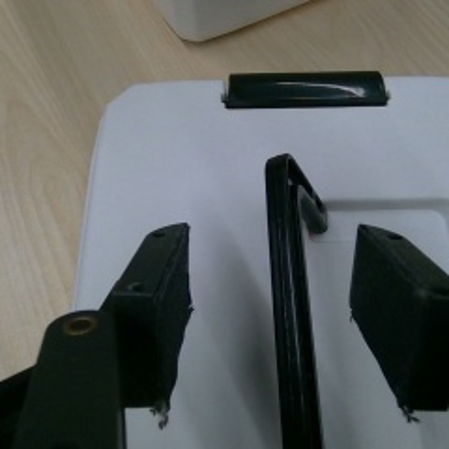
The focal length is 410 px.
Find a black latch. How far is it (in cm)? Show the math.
Location: (304, 90)
Opposite edges: (225, 91), (384, 88)
Span in pixels = sqrt((384 - 225)**2 + (91 - 88)**2) = 159 px
Actual span ~ 6.7 cm
Depth = focal length * actual span / span in pixels = 410 * 6.7 / 159 = 17.3 cm
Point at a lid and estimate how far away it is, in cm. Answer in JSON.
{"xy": [144, 148], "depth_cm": 16.4}
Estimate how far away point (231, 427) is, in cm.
12.9
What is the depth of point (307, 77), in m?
0.17
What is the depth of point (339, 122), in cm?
16.8
